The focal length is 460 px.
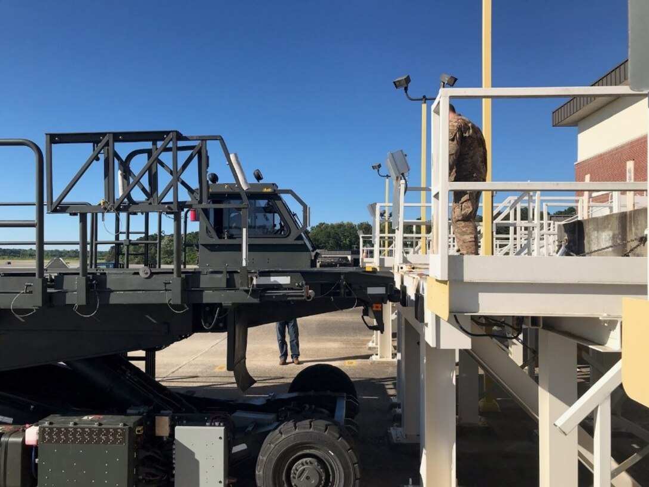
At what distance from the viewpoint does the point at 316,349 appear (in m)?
13.0

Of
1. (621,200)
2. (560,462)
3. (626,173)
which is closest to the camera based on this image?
(560,462)

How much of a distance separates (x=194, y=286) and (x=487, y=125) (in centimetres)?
306

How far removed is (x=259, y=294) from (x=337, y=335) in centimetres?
1150

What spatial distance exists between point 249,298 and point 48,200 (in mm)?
1840

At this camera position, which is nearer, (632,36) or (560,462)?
(632,36)

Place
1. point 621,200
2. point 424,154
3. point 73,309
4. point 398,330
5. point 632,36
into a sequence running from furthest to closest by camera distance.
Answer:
point 424,154 > point 398,330 > point 621,200 > point 73,309 > point 632,36

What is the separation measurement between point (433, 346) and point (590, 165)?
70.1 ft

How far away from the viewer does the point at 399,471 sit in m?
5.46

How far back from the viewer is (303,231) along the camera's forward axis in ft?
20.8

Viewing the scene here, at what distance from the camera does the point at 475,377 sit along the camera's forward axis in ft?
22.3

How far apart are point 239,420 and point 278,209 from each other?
278 centimetres

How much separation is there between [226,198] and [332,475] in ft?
13.9

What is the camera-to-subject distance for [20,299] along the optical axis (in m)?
3.78

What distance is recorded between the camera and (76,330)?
172 inches

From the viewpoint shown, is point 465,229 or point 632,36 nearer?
point 632,36

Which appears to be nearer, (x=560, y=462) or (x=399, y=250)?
(x=560, y=462)

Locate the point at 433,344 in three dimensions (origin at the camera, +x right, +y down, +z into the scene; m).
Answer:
(0.77, 0.72, 3.27)

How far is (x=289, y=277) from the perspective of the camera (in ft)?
13.4

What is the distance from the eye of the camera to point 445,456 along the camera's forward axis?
3.84 metres

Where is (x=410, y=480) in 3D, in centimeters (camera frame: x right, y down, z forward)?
(88, 243, 473)

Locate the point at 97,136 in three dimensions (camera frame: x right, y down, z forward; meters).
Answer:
(-1.94, -0.92, 3.94)

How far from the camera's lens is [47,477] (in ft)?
12.6
